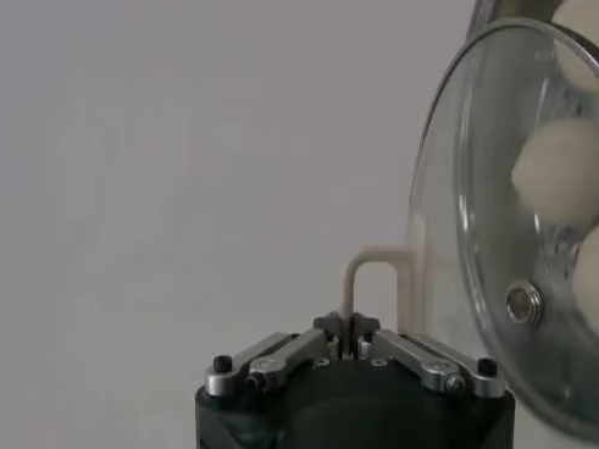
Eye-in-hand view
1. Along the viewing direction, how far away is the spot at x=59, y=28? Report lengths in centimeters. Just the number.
54.5
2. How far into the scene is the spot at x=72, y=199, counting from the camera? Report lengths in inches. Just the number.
21.8
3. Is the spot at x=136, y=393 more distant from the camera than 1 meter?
No
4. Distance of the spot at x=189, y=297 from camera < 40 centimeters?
No
